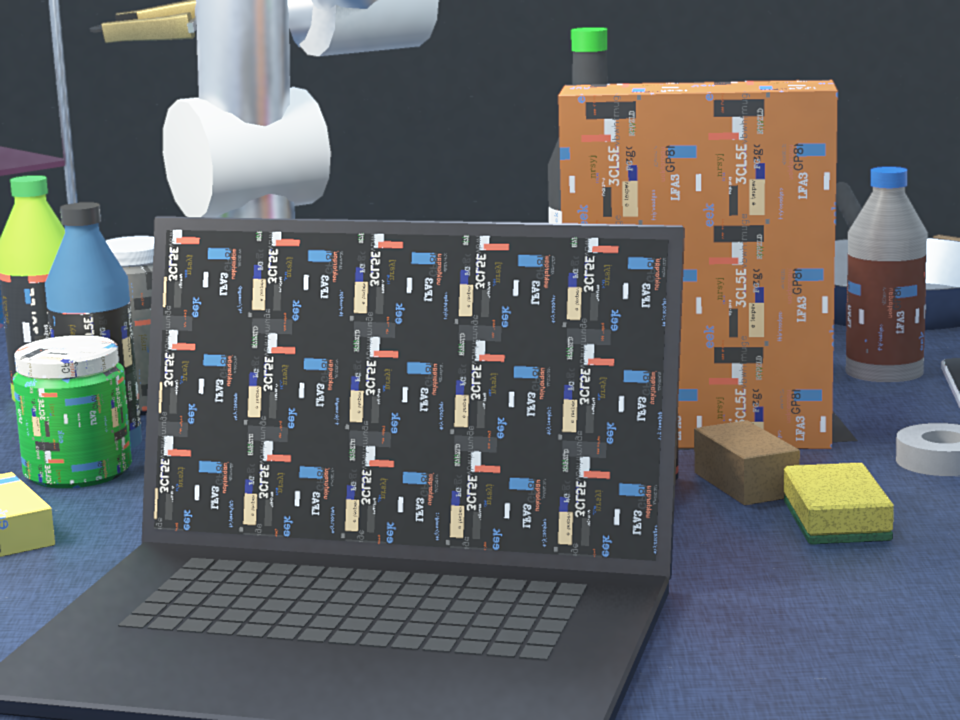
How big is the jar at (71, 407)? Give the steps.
Actual span ≈ 11.7 cm
Endpoints: (64, 337), (80, 487)
Apparent span = √((80 − 64)² + (487 − 337)²) = 151 px
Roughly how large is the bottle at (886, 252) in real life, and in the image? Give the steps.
Actual span ≈ 18.2 cm
Endpoints: (884, 381), (888, 167)
Apparent span = √((888 − 884)² + (381 − 167)²) = 214 px
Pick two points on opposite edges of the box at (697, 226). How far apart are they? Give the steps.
Actual span ≈ 26.2 cm
Endpoints: (697, 83), (697, 427)
Apparent span = 427 − 83 = 344 px
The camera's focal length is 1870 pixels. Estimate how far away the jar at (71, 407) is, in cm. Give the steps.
Depth = focal length × actual span / apparent span = 1870 × 11.7 / 151 = 144.9 cm
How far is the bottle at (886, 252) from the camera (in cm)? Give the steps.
Depth = focal length × actual span / apparent span = 1870 × 18.2 / 214 = 159.0 cm
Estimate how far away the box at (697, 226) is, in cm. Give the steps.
Depth = focal length × actual span / apparent span = 1870 × 26.2 / 344 = 142.4 cm
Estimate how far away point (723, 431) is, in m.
1.369
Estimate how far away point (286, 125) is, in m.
1.683
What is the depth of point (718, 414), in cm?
143.6
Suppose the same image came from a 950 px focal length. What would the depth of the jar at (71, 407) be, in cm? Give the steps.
Depth = focal length × actual span / apparent span = 950 × 11.7 / 151 = 73.6 cm
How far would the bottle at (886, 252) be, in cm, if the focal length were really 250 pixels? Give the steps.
Depth = focal length × actual span / apparent span = 250 × 18.2 / 214 = 21.3 cm
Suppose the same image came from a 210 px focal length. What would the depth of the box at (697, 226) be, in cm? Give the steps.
Depth = focal length × actual span / apparent span = 210 × 26.2 / 344 = 16.0 cm
